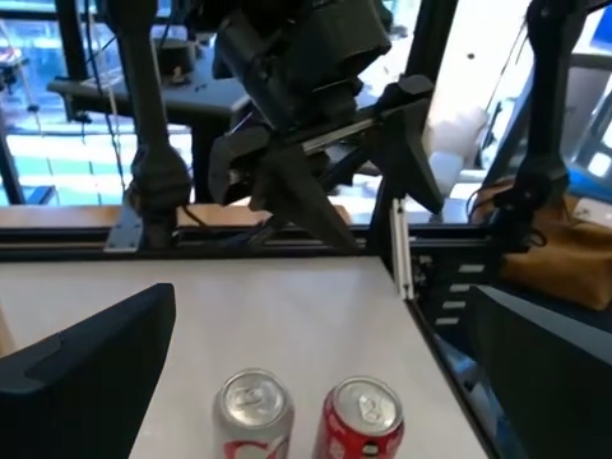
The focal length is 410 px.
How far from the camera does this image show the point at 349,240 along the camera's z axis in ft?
0.85

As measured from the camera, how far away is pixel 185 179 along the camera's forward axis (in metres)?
0.59

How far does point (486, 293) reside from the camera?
101 mm

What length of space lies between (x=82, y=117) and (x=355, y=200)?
0.70 meters

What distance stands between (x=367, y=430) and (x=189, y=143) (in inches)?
29.04

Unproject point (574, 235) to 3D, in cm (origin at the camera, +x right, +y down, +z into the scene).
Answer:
(67.6, 1.5, 110.3)

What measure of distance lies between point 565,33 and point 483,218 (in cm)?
35.6

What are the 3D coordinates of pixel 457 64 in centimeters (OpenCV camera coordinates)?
(101.8, -112.4, 290.9)

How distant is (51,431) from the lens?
56 millimetres

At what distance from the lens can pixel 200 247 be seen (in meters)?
0.65

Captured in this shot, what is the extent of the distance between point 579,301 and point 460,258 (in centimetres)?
61.4

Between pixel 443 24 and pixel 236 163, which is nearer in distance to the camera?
pixel 236 163

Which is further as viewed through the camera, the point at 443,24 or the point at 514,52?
the point at 514,52

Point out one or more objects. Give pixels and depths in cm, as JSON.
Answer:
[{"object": "silver can", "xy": [249, 411], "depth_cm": 30.7}]

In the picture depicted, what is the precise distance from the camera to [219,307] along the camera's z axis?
22.12 inches

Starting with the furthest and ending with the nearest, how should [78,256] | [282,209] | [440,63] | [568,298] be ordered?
1. [568,298]
2. [78,256]
3. [440,63]
4. [282,209]

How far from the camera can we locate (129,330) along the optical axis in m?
0.08

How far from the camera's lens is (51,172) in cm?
232.6
